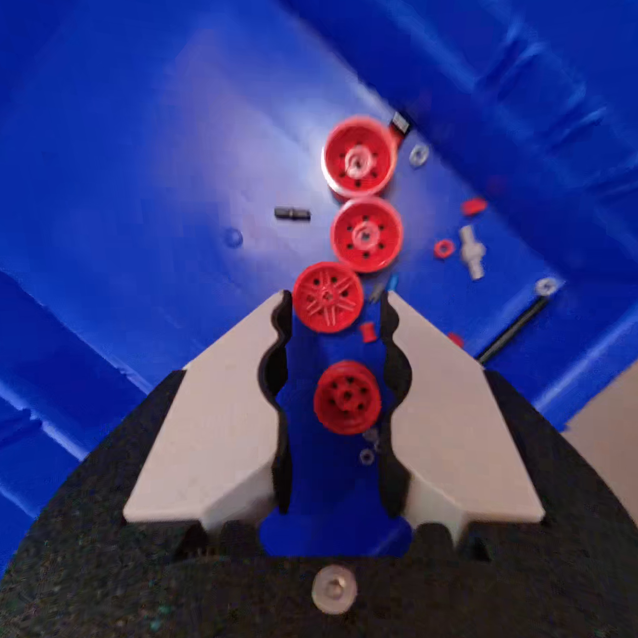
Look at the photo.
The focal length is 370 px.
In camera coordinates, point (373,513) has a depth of 16.5 cm.
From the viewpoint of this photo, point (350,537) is 16.6 cm away.
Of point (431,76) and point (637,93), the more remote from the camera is point (431,76).
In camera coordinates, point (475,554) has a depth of 6.0 cm.
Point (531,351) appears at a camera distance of 15.6 cm.
